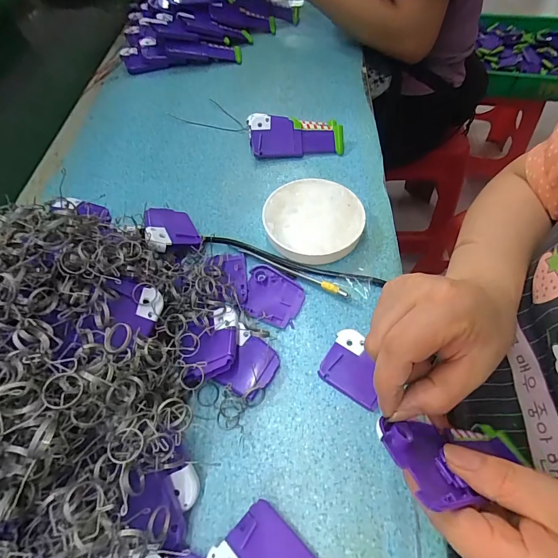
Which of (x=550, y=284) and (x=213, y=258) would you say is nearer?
(x=550, y=284)

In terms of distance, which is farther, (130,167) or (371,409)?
(130,167)

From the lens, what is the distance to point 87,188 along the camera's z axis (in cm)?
44.8

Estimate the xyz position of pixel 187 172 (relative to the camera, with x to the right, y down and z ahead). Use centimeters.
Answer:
(-11.4, -13.6, 45.8)

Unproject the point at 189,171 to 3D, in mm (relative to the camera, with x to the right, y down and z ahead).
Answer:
(-112, -138, 460)

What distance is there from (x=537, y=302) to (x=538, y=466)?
0.12 m

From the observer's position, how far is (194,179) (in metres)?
0.45

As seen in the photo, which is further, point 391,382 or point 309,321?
point 309,321

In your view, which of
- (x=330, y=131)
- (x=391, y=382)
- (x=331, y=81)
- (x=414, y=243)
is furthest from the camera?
(x=414, y=243)

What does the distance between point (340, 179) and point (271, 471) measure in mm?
322

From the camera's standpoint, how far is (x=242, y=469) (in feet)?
0.94

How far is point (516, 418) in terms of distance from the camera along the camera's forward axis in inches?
10.99

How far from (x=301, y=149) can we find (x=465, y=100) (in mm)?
516

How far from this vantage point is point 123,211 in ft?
1.41

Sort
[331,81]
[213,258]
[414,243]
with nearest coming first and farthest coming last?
1. [213,258]
2. [331,81]
3. [414,243]

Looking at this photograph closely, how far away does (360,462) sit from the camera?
28.1 cm

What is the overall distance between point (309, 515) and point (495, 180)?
35.4cm

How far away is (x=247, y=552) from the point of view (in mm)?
245

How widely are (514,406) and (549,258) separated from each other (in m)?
0.12

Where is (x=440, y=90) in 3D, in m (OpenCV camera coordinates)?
(0.325, -0.379, 0.672)

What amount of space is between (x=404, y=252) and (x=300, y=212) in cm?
73.4

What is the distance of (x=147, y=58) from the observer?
0.57 m

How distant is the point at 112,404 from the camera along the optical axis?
9.47 inches
